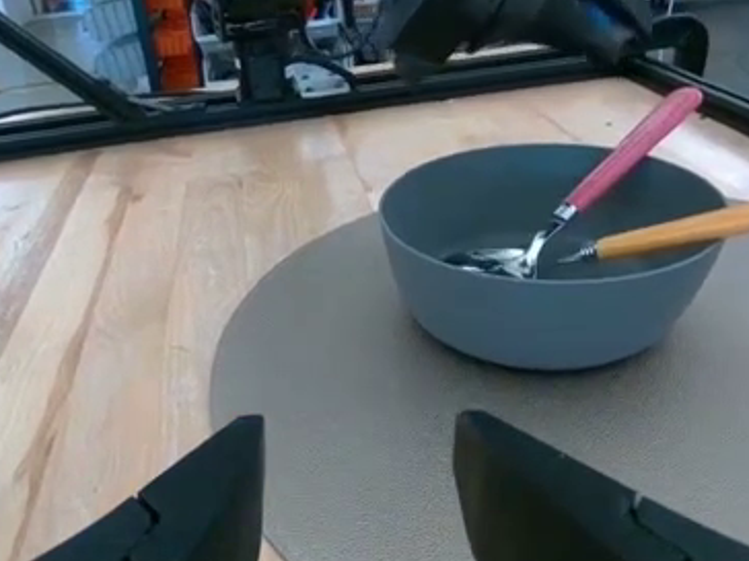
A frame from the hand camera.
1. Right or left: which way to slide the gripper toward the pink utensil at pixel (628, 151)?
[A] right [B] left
[A]
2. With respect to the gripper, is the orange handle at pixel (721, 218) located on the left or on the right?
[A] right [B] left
[A]
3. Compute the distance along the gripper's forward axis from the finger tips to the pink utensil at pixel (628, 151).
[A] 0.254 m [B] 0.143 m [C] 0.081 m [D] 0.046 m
[A]
